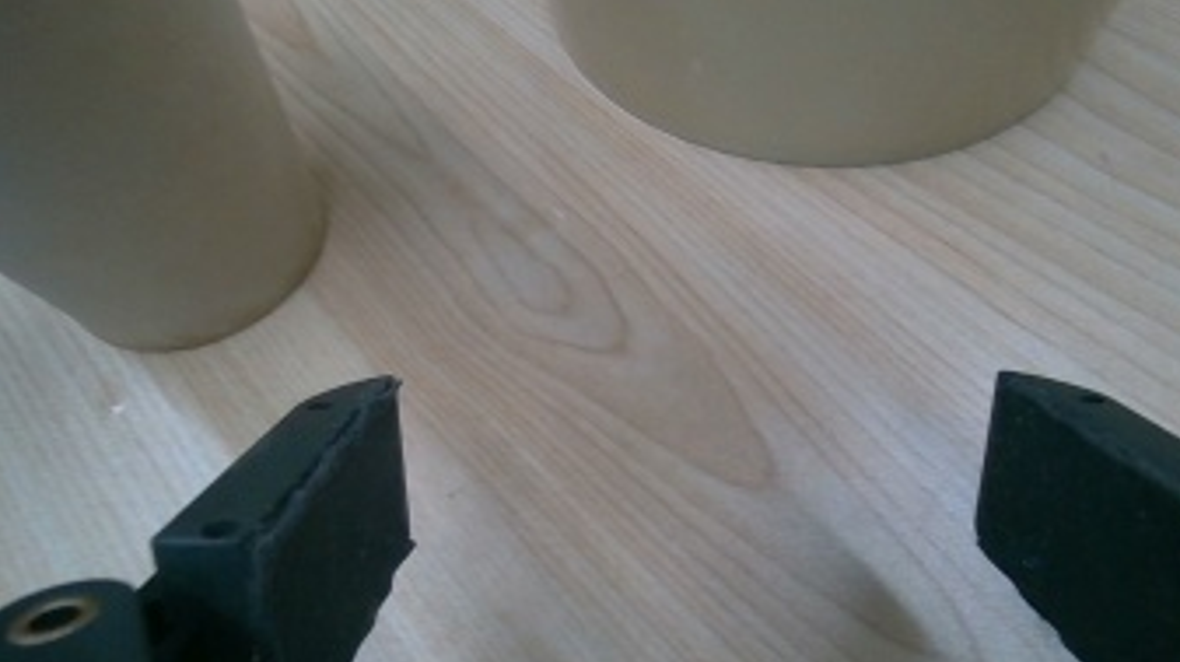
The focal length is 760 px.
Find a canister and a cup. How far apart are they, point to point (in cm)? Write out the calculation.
Canister: at (838, 40), depth ~ 13.5 cm
Cup: at (92, 134), depth ~ 10.3 cm
Offset across the image ~ 11.4 cm
Depth offset = 13.5 - 10.3 = 3.2 cm
Total distance = sqrt(offset across the image**2 + depth offset**2) = sqrt(11.4**2 + 3.2**2) = 11.8 cm
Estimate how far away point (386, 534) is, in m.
0.078
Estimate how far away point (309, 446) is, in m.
0.069
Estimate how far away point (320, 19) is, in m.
0.195
